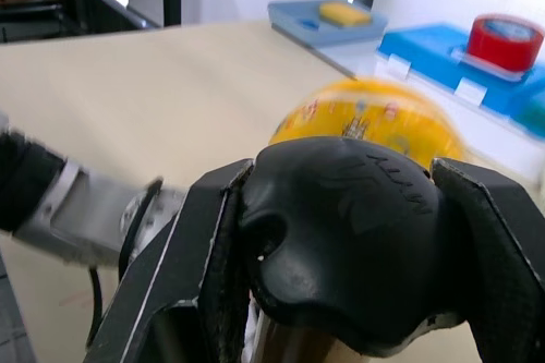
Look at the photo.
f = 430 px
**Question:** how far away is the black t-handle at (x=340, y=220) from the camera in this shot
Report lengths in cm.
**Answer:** From where the picture was taken, the black t-handle at (x=340, y=220) is about 7 centimeters away.

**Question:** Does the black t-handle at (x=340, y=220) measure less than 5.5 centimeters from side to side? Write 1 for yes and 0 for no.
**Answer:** 1

